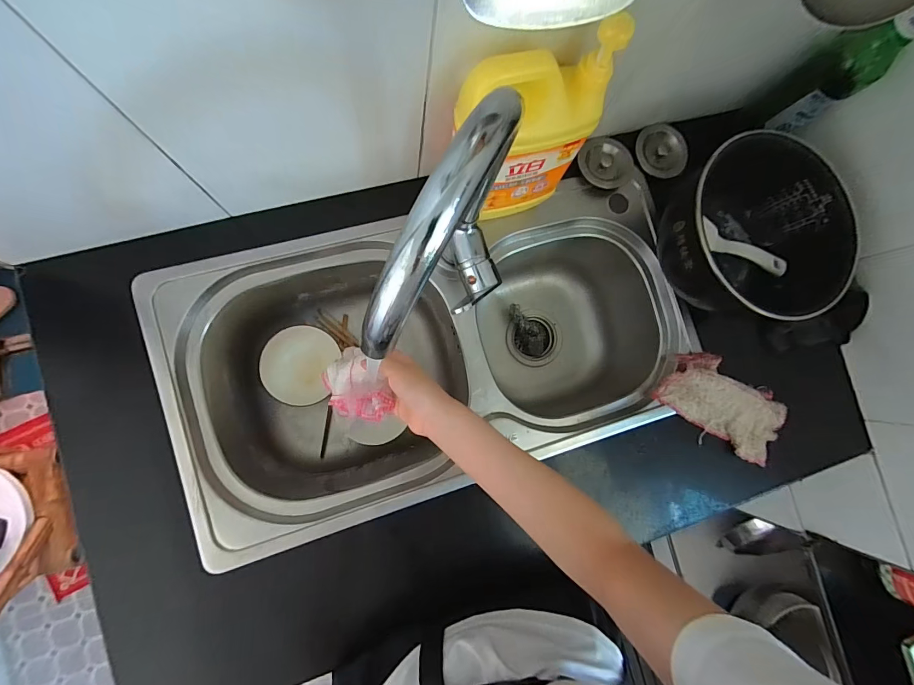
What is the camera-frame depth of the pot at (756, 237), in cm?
53.3
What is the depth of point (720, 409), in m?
0.55
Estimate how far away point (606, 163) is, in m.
0.57
